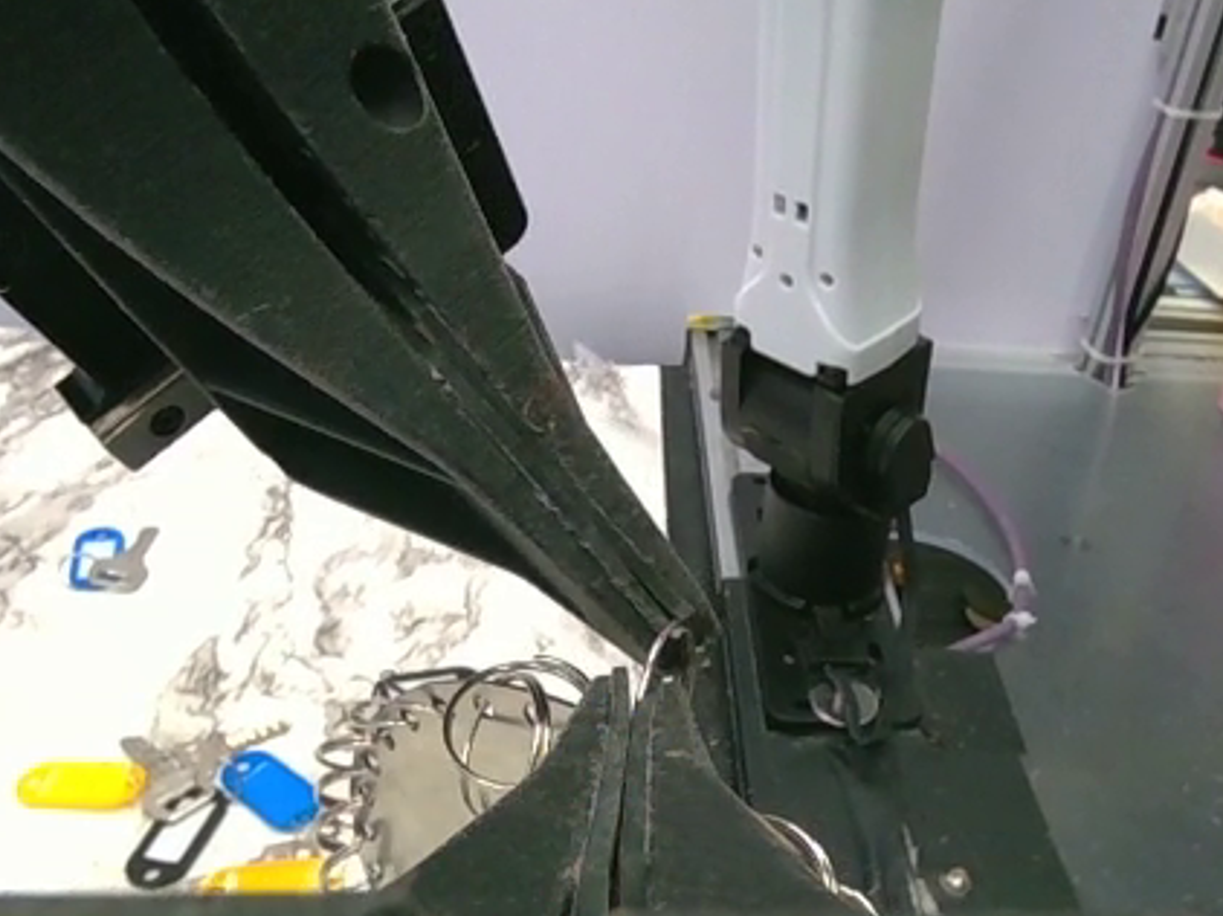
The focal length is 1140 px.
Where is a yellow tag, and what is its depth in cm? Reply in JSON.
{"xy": [56, 784], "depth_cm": 43.0}
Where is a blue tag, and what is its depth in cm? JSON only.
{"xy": [94, 546], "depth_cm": 55.3}
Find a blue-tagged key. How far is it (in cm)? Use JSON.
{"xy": [256, 778], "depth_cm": 44.0}
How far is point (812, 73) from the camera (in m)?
0.38
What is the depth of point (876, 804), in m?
0.46
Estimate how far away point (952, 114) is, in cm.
72.5
